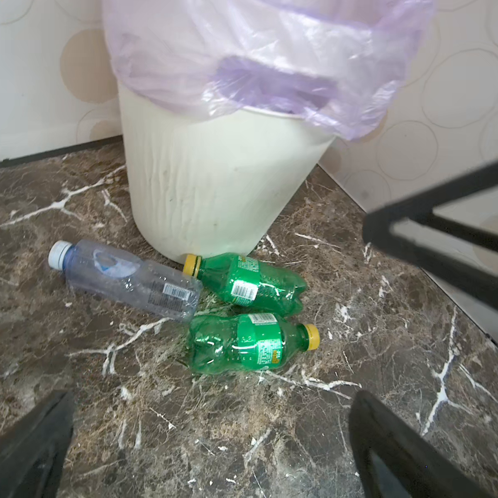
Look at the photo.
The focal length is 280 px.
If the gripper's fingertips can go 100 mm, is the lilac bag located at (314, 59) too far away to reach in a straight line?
Yep
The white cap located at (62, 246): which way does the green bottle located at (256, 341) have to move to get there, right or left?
Left
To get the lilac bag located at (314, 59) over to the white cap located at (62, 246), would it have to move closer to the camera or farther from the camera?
Farther
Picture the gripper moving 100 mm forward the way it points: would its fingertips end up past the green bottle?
Nope
